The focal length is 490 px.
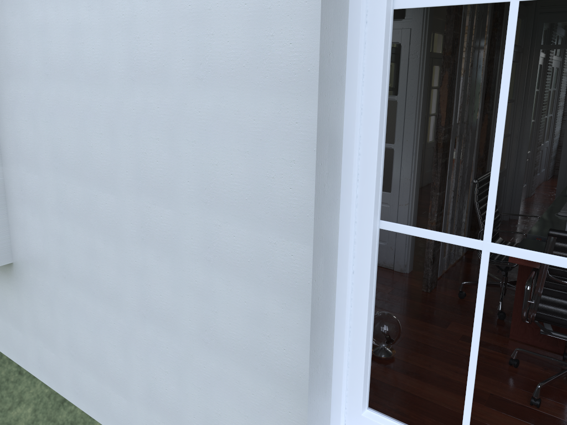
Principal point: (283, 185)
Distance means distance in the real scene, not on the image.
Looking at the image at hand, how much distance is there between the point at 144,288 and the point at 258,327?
64cm

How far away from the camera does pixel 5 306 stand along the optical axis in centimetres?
303

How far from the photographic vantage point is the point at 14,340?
304 centimetres

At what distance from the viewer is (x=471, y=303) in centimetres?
397

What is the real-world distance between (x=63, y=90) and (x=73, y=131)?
195mm

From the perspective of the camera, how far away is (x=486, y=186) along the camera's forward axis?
397 cm

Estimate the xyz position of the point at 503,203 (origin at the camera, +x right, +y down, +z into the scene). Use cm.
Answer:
(279, 24, 623)

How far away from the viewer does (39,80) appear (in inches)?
92.6

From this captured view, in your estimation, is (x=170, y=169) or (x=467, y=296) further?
(x=467, y=296)

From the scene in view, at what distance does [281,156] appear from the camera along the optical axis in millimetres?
1564

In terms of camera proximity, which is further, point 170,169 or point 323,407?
point 170,169

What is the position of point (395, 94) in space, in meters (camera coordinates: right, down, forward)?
(0.99, -0.80, 4.34)

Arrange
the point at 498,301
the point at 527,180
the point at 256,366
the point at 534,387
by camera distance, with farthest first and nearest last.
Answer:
1. the point at 527,180
2. the point at 498,301
3. the point at 534,387
4. the point at 256,366

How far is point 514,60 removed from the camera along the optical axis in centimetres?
558

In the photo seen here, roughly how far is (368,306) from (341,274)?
111 millimetres

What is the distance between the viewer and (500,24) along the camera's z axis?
4711 mm

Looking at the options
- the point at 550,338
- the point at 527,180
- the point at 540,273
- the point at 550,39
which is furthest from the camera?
the point at 527,180

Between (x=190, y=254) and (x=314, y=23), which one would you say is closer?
(x=314, y=23)

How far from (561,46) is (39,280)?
593cm

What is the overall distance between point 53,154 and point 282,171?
1.39 metres

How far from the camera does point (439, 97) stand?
12.5 feet

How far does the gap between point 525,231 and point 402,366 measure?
358cm

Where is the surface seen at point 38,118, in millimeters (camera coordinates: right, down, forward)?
(-1208, -330, 2418)
